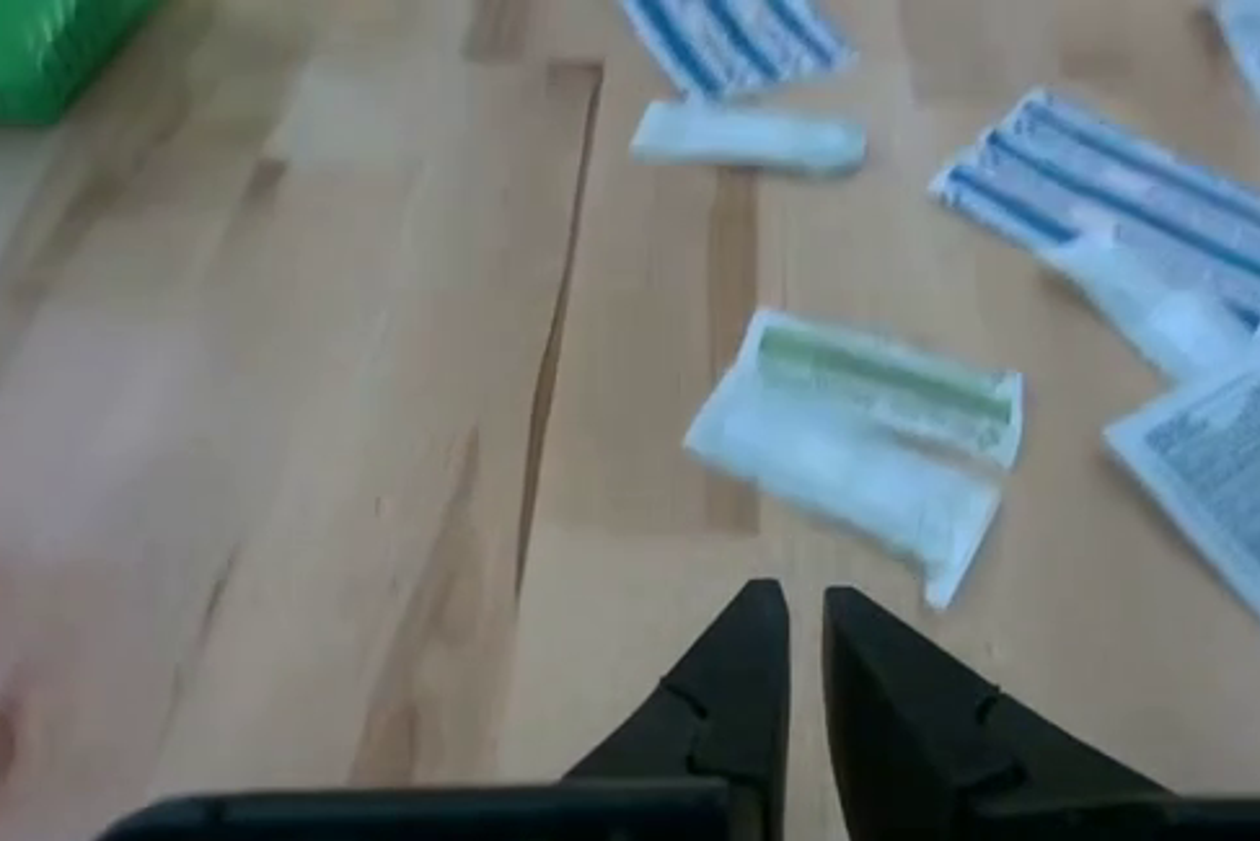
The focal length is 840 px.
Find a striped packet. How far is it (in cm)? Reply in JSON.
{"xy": [736, 47], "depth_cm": 24.4}
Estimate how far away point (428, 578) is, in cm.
15.4
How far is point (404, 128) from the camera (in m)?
0.226
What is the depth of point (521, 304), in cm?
19.1
